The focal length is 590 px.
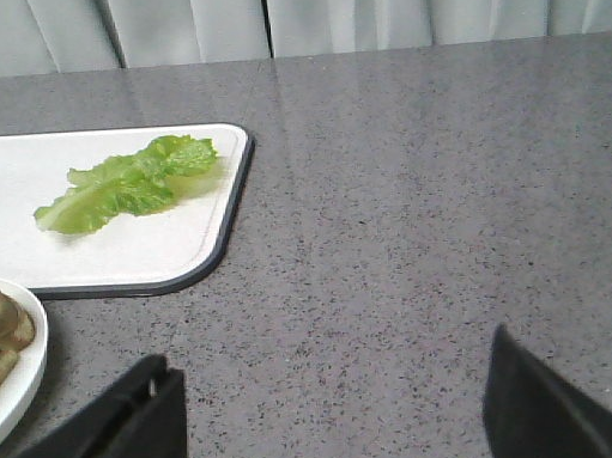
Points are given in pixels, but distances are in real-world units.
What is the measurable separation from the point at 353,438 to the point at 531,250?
0.190 meters

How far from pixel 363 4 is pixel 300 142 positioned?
247mm

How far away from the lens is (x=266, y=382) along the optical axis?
1.122 feet

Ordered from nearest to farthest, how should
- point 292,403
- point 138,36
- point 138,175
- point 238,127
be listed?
point 292,403, point 138,175, point 238,127, point 138,36

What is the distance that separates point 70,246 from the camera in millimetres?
460

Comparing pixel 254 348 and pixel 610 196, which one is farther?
pixel 610 196

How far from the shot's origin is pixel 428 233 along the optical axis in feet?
1.424

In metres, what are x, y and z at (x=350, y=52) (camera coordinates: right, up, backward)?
(0.055, 0.220, -0.733)

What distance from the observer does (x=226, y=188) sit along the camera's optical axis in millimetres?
501

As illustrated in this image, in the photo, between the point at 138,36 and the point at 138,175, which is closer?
the point at 138,175

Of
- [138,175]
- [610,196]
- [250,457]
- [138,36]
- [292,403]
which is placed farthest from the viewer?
[138,36]

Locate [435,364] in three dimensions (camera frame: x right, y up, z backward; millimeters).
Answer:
(75, -78, -339)

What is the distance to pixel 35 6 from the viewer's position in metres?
0.723

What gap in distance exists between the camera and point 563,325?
351mm

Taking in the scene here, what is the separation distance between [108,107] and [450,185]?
1.333 feet

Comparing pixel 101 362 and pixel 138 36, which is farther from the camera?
pixel 138 36

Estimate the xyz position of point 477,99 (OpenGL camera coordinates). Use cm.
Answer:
(17.3, 13.1, -59.5)

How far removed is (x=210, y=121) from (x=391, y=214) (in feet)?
0.834

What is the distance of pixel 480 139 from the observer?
1.752 feet

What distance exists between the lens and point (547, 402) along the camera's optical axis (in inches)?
3.46

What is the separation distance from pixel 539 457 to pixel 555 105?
1.785ft

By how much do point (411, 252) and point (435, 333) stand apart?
77mm

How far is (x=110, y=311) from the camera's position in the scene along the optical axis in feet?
1.329
